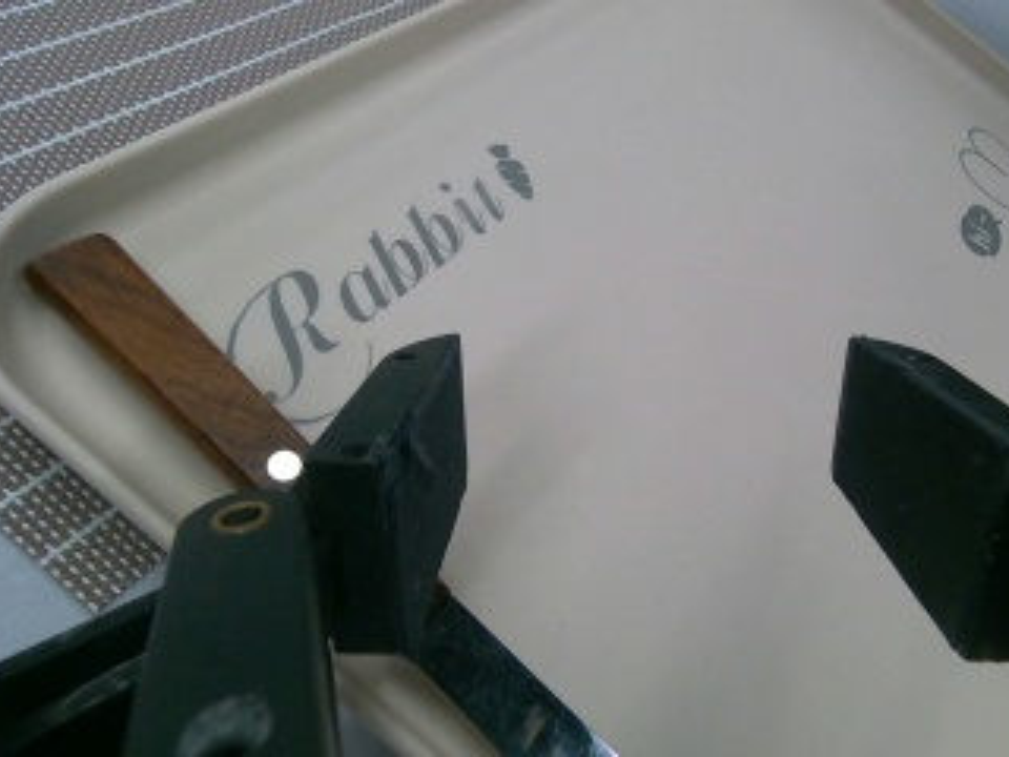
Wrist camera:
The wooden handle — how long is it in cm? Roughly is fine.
~6 centimetres
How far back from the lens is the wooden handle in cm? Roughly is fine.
~13 centimetres
